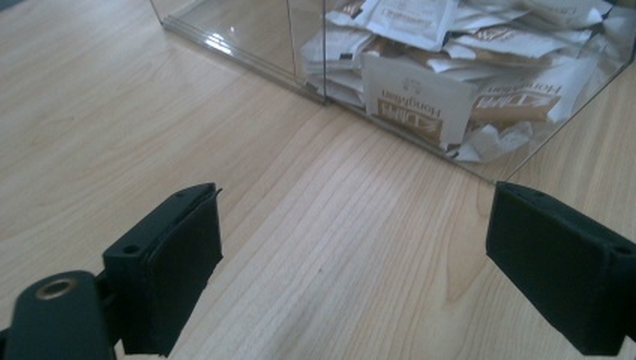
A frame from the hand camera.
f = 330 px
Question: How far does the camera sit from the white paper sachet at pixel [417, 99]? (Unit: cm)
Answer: Somewhere near 19.0cm.

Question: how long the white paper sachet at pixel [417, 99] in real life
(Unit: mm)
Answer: I'd guess 65mm.

